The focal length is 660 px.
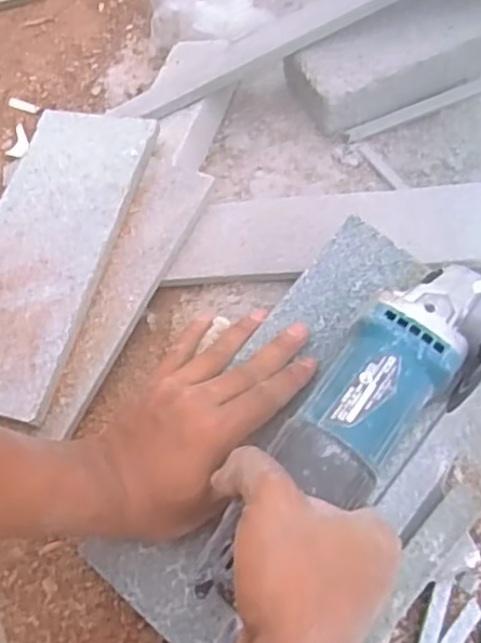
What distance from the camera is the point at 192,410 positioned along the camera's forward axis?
1.341 feet

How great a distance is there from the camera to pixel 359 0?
0.608m

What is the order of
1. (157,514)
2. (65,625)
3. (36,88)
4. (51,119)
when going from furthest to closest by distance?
1. (36,88)
2. (51,119)
3. (65,625)
4. (157,514)

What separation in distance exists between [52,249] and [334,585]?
379mm

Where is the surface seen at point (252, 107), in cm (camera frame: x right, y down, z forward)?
(1.3, -23.0, 69.2)

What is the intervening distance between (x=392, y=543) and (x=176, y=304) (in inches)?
11.59

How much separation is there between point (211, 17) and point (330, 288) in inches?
15.33

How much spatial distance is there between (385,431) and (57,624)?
264mm

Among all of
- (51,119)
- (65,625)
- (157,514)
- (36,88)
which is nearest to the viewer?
(157,514)

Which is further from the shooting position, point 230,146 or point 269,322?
point 230,146

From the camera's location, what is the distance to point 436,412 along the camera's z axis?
0.455 meters

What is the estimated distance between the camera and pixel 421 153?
64.2cm

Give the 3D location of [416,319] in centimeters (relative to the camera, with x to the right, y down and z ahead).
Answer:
(10.4, -0.2, 39.8)

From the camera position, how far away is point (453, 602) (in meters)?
0.492

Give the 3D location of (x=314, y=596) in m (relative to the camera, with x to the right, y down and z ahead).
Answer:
(0.032, 0.119, 0.305)

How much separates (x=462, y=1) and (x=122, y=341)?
46.5 cm

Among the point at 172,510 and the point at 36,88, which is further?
the point at 36,88

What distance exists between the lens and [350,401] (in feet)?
1.245

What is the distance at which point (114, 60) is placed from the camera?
76.2cm

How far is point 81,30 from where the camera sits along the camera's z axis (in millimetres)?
792

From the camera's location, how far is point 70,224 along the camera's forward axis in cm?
58.4

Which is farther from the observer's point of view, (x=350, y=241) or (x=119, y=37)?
(x=119, y=37)

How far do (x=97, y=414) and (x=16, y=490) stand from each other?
22.0 cm
